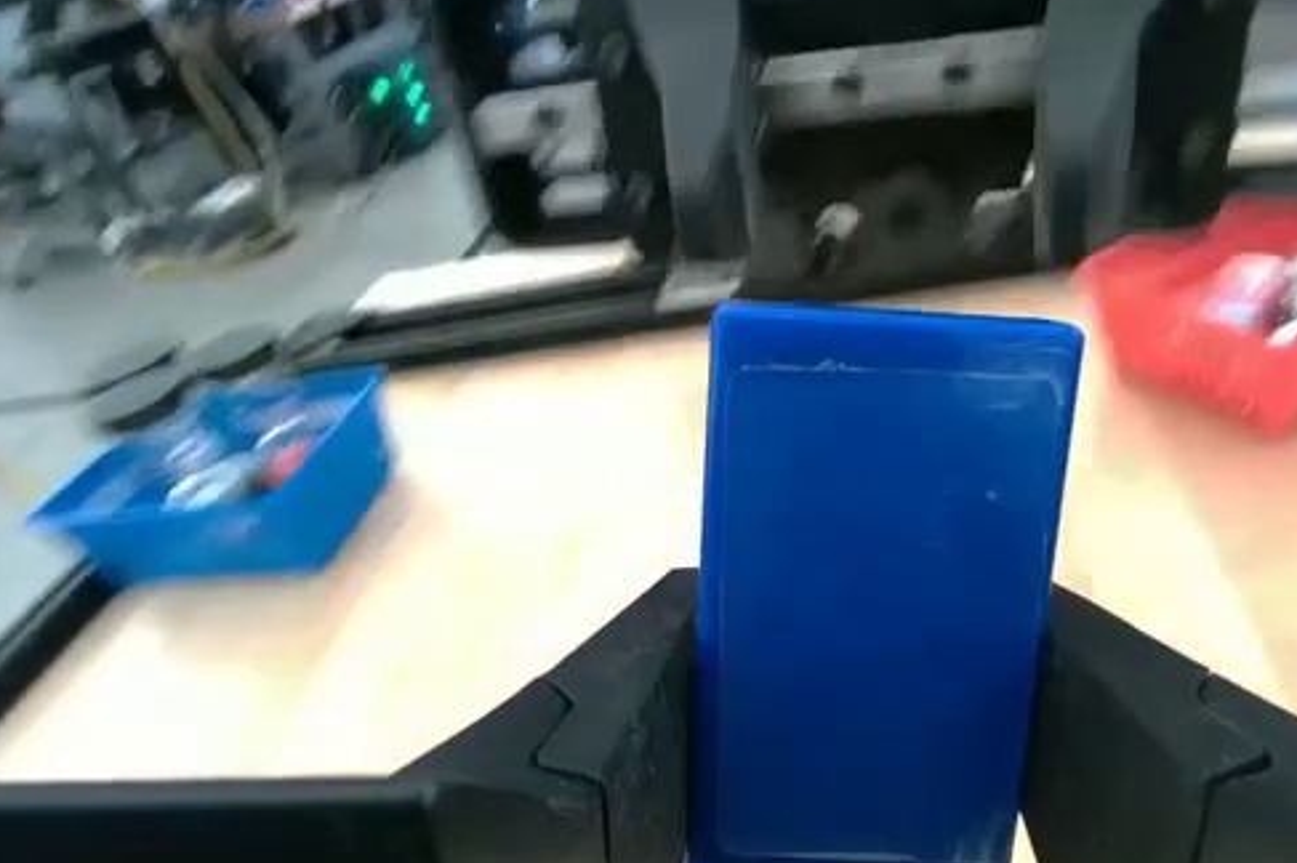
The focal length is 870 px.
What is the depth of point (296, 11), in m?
3.879
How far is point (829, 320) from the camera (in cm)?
7.9
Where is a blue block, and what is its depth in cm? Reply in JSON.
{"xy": [890, 414], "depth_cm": 7.9}
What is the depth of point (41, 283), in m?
3.946
